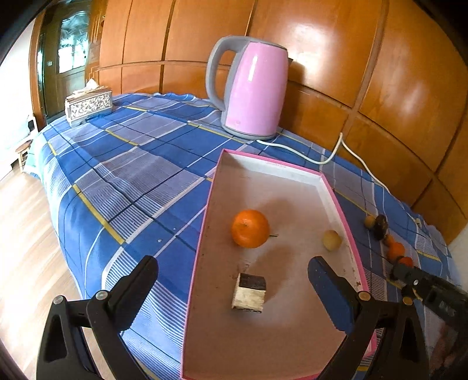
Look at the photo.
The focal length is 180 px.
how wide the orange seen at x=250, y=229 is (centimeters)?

It measures about 4.1 cm.

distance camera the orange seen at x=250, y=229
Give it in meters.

The camera is 0.175 m from the orange seen at x=250, y=229.

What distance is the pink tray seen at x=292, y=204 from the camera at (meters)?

Approximately 0.262 m.

